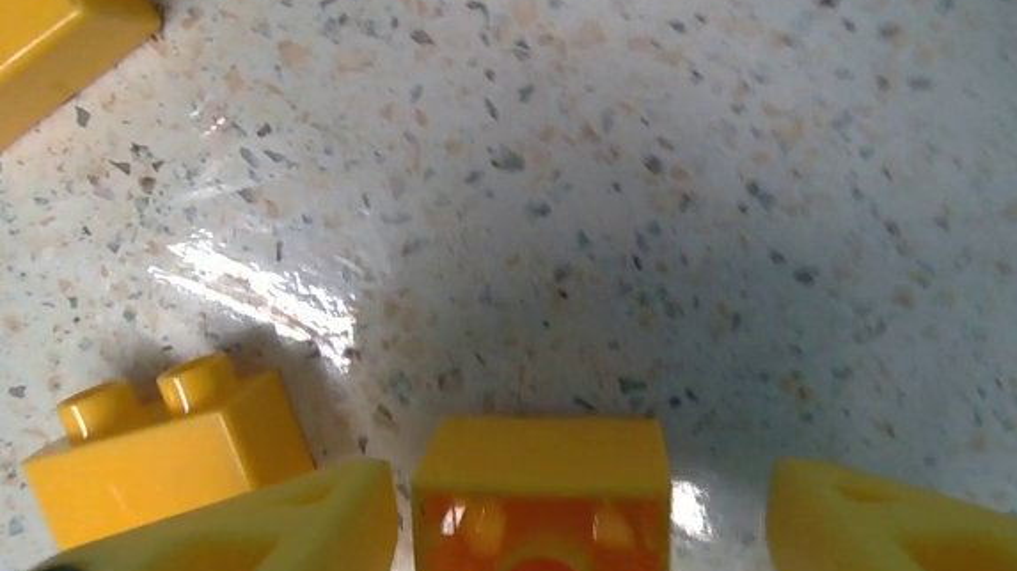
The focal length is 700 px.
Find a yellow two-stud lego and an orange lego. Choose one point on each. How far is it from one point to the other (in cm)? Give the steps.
Yellow two-stud lego: at (77, 15), depth ~ 8.3 cm
Orange lego: at (542, 513), depth ~ 8.5 cm
Gap across the image ~ 8.3 cm
Depth gap = 8.5 - 8.3 = 0.2 cm
Distance = sqrt(gap across the image**2 + depth gap**2) = sqrt(8.3**2 + 0.2**2) = 8.3 cm
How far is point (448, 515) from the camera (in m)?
0.086
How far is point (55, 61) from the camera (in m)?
0.088
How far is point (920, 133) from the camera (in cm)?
9.6
